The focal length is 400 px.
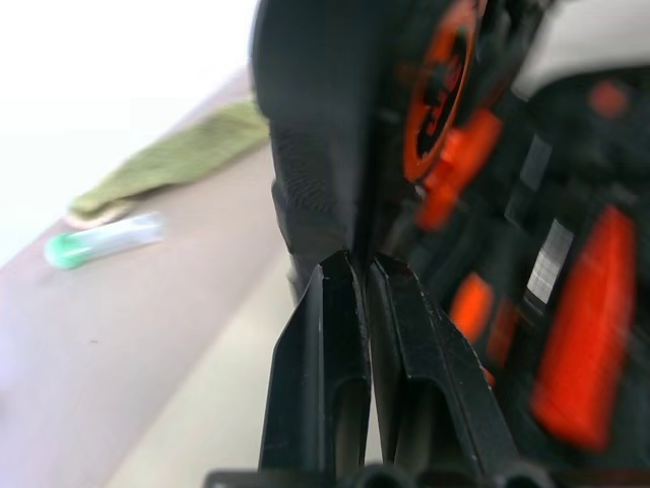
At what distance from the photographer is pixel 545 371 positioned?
12.3cm

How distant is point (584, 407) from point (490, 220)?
0.08 meters

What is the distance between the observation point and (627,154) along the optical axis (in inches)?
6.96

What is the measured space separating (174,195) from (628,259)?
0.879 feet

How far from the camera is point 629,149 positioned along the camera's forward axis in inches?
7.00

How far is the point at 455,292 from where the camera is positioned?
0.15 metres

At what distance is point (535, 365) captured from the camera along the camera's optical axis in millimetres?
126

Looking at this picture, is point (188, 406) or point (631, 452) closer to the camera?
point (631, 452)

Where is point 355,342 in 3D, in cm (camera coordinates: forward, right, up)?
(6.5, 0.5, -1.5)

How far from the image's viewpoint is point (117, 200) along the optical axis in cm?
30.9

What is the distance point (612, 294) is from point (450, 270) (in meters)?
0.05

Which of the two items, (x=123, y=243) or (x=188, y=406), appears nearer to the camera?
(x=188, y=406)

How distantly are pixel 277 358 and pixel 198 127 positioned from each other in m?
0.28

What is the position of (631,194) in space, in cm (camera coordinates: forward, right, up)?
(16.1, 12.4, 2.1)

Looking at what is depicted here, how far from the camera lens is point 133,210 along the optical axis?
0.30 m

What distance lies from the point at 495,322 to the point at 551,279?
2.8cm

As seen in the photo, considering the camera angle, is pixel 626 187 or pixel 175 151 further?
pixel 175 151

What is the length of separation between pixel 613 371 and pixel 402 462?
0.09m

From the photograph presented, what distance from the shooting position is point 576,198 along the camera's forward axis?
0.17 metres

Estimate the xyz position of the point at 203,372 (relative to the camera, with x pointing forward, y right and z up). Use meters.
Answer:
(0.168, -0.051, -0.053)

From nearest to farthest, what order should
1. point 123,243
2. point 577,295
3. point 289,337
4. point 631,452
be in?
point 289,337 < point 631,452 < point 577,295 < point 123,243

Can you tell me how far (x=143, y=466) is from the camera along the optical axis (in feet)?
0.49

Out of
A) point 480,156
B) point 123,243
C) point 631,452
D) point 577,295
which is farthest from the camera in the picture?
point 123,243
